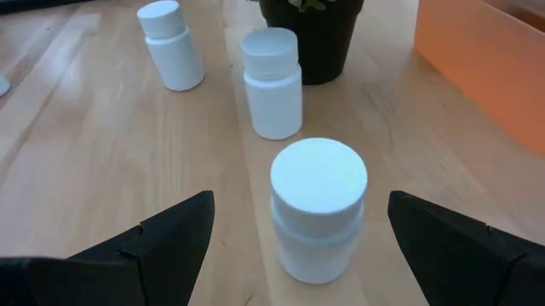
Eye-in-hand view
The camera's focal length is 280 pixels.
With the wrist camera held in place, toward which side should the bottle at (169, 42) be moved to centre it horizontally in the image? Right.
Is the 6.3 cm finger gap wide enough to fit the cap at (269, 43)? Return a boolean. True
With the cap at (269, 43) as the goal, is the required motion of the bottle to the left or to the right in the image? Right.
